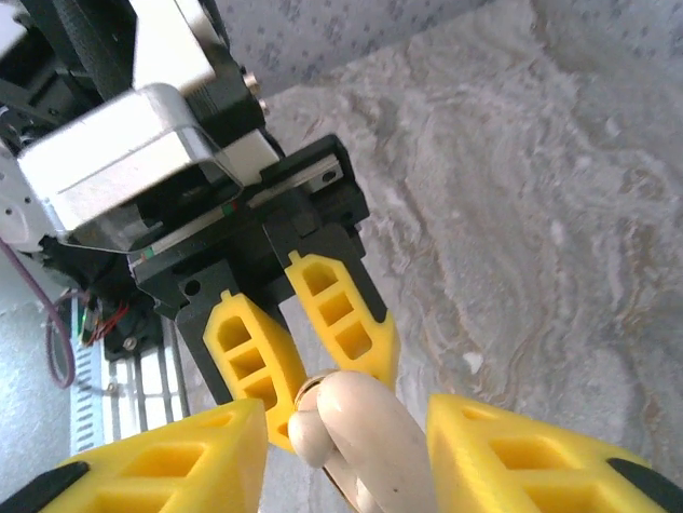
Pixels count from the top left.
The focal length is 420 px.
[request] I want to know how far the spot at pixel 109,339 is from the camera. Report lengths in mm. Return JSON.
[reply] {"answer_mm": 504}
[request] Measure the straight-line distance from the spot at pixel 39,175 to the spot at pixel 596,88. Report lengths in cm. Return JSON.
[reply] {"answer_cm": 65.6}
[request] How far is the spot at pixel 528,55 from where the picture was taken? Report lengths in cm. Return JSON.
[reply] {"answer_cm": 62.2}
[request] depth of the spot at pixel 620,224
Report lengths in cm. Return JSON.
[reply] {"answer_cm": 45.9}
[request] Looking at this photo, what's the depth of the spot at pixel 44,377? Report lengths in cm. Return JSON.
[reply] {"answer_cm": 50.9}
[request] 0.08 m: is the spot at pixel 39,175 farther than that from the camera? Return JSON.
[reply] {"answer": true}
